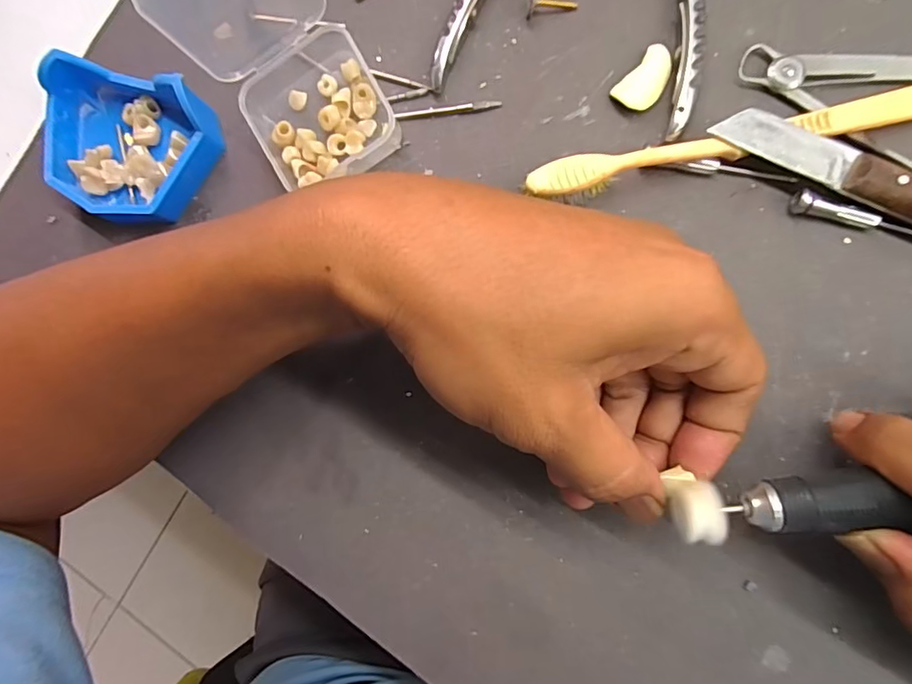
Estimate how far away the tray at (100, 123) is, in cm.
23.3
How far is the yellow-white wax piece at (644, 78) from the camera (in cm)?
20.6
